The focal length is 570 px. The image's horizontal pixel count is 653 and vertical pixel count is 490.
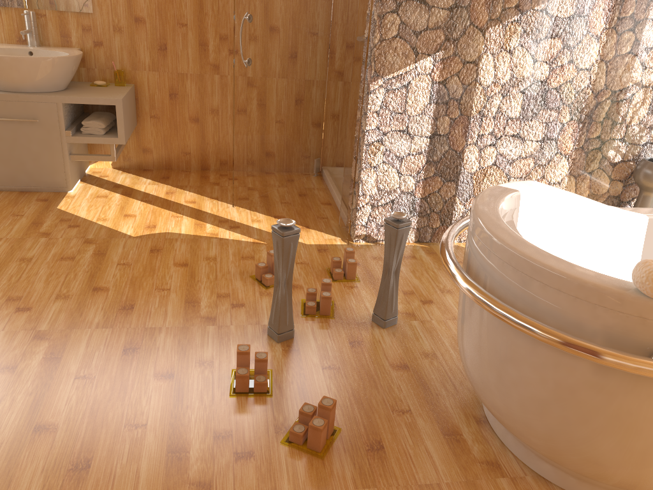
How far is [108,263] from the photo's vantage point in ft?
8.61

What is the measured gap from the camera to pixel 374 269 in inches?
109

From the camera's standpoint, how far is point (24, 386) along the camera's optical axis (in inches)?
71.6

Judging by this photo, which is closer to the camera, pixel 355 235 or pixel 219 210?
pixel 355 235

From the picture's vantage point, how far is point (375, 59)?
2626 mm

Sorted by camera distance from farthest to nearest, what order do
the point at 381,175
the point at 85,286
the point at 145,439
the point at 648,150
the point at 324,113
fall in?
the point at 324,113 > the point at 648,150 > the point at 381,175 > the point at 85,286 > the point at 145,439

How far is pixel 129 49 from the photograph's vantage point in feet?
11.7

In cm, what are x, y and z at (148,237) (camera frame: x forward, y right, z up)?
(292, -92, 4)

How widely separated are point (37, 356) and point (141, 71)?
2264 mm

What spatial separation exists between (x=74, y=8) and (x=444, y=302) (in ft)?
9.24

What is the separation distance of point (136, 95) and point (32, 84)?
676mm

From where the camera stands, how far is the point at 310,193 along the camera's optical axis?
146 inches

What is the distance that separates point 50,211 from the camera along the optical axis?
312 cm

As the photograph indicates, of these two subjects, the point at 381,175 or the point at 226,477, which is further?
the point at 381,175

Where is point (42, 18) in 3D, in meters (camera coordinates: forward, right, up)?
(3.43, -1.72, 1.37)

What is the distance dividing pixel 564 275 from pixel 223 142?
3027 millimetres

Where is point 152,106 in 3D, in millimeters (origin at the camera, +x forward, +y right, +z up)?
(3751, -1157, 916)

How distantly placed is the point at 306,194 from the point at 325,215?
38 cm

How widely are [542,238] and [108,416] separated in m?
1.53

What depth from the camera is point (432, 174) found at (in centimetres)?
292

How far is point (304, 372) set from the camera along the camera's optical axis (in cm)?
200

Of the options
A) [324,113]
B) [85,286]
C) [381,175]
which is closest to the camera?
[85,286]
